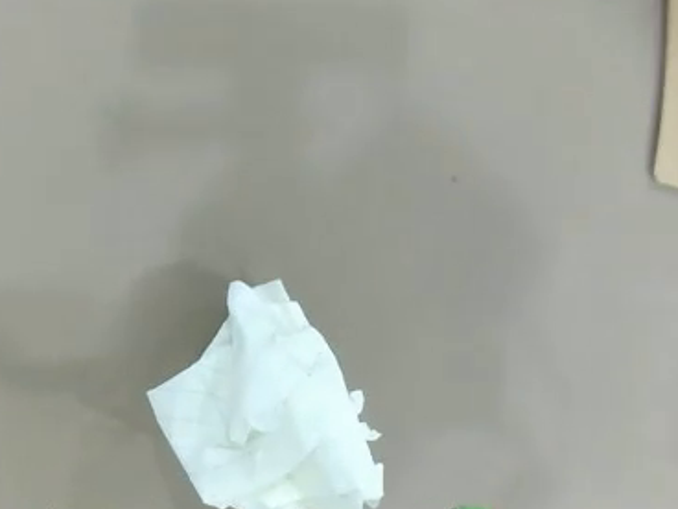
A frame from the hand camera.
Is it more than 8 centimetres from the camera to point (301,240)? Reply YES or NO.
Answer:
YES
